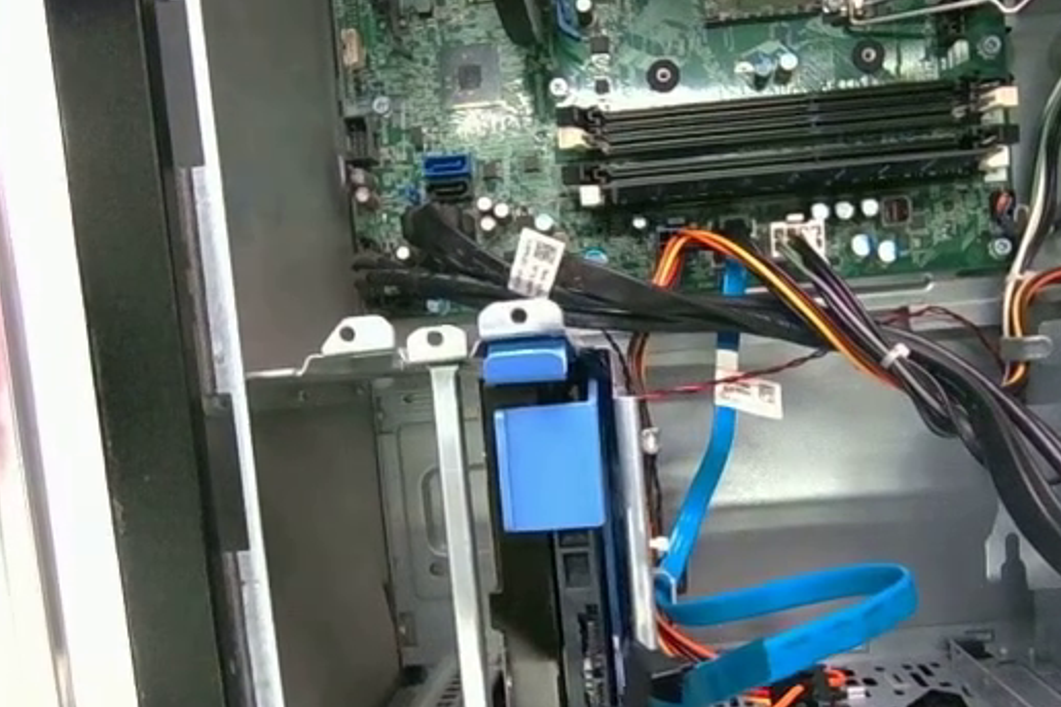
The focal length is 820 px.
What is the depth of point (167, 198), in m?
0.155
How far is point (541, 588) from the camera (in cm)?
17.8
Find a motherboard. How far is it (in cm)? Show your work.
Location: (601, 89)
Endpoints: (342, 103), (1012, 103)
Size in the image = 1012 - 342 = 670 px
Physical size: about 24.0 cm
Depth = focal length * physical size / size in the image = 820 * 24.0 / 670 = 29.4 cm
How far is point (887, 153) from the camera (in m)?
0.291
